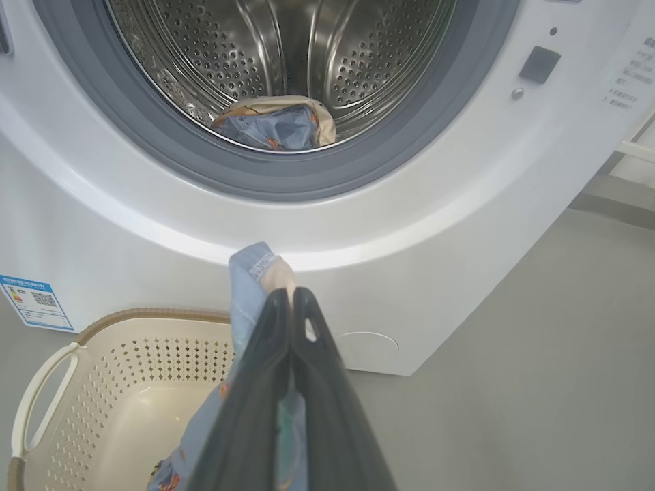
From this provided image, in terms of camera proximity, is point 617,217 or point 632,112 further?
point 617,217

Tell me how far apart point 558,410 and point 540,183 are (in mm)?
451

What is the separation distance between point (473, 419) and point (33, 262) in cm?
60.9

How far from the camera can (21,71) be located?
22.0cm

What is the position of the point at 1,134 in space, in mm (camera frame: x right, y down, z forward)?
(-258, -89, 235)

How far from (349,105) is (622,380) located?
701mm

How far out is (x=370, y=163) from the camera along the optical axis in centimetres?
29.5

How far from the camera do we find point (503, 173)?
29.5 centimetres

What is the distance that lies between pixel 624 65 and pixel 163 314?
0.46m

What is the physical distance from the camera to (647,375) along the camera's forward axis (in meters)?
0.66

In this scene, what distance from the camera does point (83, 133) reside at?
0.26 meters

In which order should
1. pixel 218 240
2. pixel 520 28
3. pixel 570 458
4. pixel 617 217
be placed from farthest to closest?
pixel 617 217 > pixel 570 458 > pixel 218 240 > pixel 520 28

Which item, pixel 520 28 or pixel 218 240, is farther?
pixel 218 240

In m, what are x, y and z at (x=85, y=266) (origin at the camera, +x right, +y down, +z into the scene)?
(-0.261, 0.024, 0.340)

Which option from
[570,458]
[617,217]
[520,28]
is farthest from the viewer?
[617,217]

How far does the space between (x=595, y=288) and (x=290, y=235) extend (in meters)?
0.84

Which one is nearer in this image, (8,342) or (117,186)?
(117,186)

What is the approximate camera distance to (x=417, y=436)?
474mm

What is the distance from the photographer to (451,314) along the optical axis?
42.2 centimetres

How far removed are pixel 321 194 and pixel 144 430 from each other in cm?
35.9

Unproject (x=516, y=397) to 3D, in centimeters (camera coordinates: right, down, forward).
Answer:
(30.0, 24.2, 55.6)

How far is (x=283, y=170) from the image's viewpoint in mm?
305

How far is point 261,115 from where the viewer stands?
38.4 centimetres
